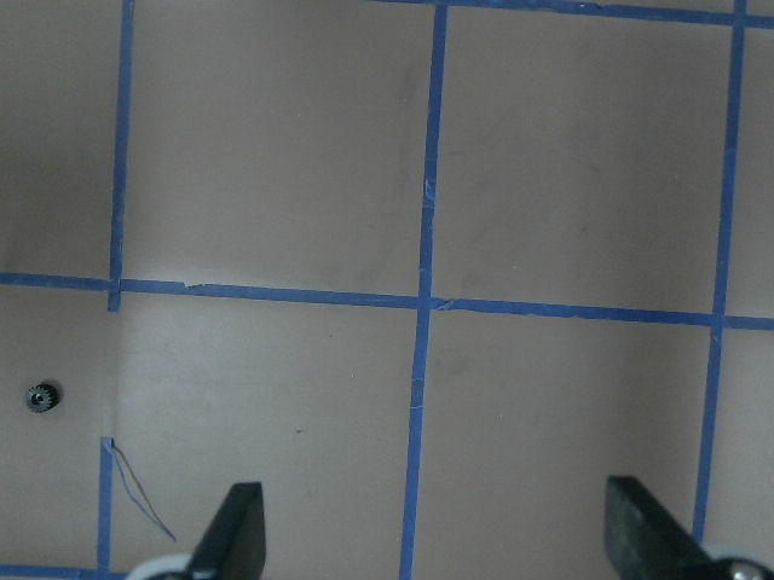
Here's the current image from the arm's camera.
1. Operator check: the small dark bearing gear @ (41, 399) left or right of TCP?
Left
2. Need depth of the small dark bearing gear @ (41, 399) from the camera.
447 mm
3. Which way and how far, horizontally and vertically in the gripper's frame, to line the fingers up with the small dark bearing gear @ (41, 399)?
Left 290 mm, down 61 mm
